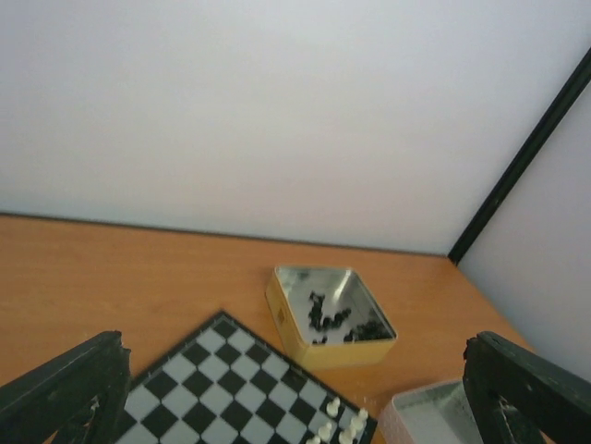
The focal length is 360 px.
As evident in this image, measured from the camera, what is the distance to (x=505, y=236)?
3.144 feet

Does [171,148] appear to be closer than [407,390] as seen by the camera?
No

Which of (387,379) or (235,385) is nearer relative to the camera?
(235,385)

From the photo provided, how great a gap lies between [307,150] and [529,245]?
0.616 m

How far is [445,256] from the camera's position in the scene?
1035mm

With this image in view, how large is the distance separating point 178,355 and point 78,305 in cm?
17.0

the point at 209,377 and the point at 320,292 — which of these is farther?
the point at 320,292

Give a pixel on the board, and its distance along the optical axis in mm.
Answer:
[214,387], 464 mm

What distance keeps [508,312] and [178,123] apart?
0.905m

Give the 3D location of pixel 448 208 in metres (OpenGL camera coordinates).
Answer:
(0.422, 0.039, -0.975)

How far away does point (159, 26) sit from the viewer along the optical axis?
1.803 ft

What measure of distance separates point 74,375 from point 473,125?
92.3 cm

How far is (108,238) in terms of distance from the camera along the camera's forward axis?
65.5 cm

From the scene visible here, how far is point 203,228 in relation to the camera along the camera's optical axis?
793 millimetres

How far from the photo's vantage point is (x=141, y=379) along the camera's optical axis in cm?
44.1

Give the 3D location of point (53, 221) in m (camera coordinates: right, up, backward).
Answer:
(-0.433, 0.003, -0.646)

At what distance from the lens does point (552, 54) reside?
0.775 metres

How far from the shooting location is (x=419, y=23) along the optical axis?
0.656 m
